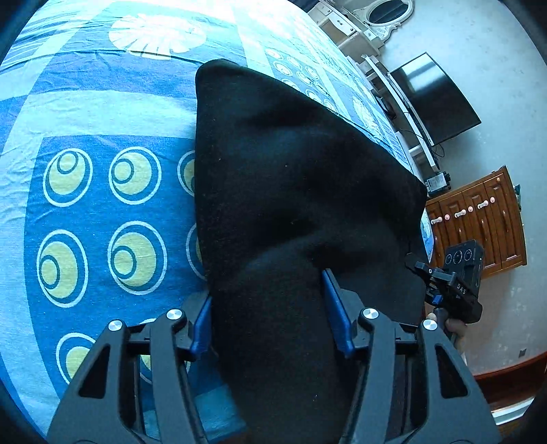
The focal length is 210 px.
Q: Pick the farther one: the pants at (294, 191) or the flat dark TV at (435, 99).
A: the flat dark TV
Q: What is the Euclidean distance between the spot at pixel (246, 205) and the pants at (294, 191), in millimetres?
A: 37 millimetres
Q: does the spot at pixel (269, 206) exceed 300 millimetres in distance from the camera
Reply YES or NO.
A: NO
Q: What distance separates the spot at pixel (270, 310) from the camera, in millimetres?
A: 101 millimetres
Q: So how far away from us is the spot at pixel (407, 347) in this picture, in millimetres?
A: 60 millimetres
